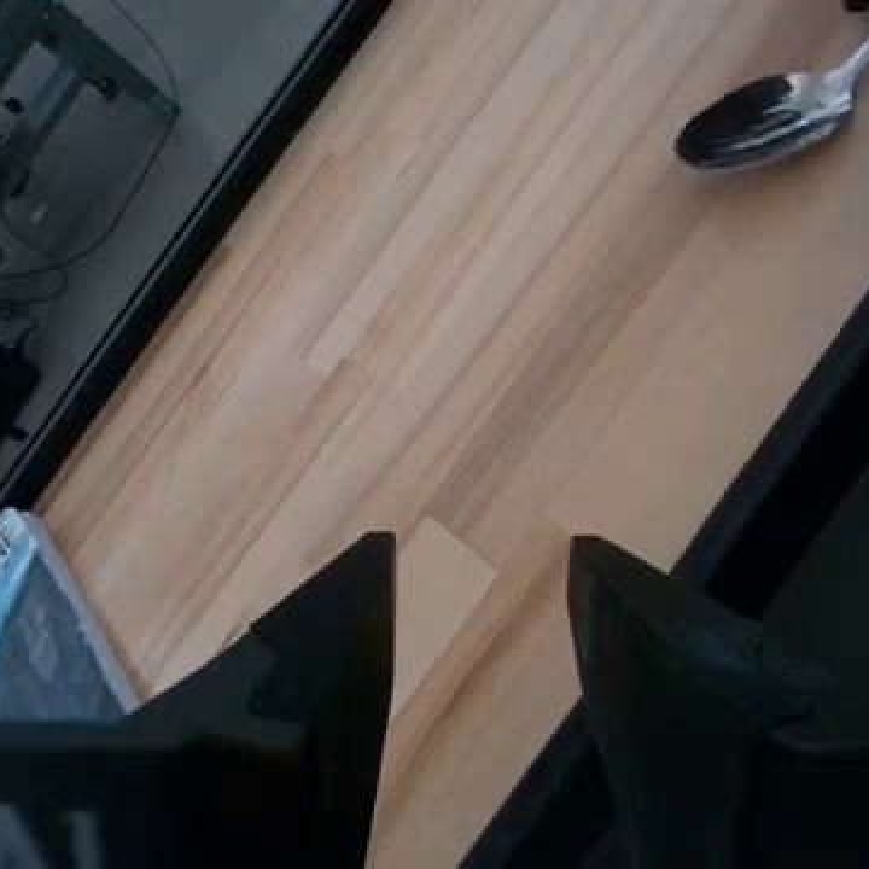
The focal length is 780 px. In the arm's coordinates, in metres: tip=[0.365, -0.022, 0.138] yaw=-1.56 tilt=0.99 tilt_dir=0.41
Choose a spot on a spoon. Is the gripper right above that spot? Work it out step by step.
Spoon: pixel (783, 112)
Spot straight below the gripper: (723, 739)
Gap right in the image: about 0.063 m
Gap up in the image: about 0.198 m
Image right, in the arm's axes = (cos(yaw), sin(yaw)) = (cos(-1.56), sin(-1.56)) = (0.011, -1.000)
Image up, in the arm's axes = (-sin(yaw), cos(yaw)) = (1.000, 0.011)
Move = gap right * image right + gap up * image up = 0.063 * (0.011, -1.000) + 0.198 * (1.000, 0.011) = (0.199, -0.061) m
Goal = tip + move = (0.365, -0.022) + (0.199, -0.061) = (0.564, -0.083) m
Length of the move = sqrt(0.199^2 + (-0.061)^2) = 0.208 m
Lined up (within 0.02 m)? 0.208 >= 0.02, so no
